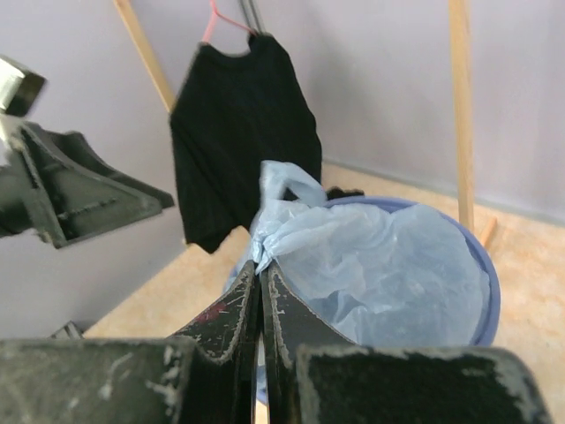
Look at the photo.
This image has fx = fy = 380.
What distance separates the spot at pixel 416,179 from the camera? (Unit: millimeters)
865 millimeters
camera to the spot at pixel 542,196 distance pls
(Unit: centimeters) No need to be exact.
69 centimeters
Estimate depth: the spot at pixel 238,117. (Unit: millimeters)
603 millimeters
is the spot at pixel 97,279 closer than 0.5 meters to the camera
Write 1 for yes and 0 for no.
0
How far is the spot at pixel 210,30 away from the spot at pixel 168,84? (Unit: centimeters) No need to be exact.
16 centimeters
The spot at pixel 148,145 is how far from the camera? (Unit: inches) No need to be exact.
33 inches
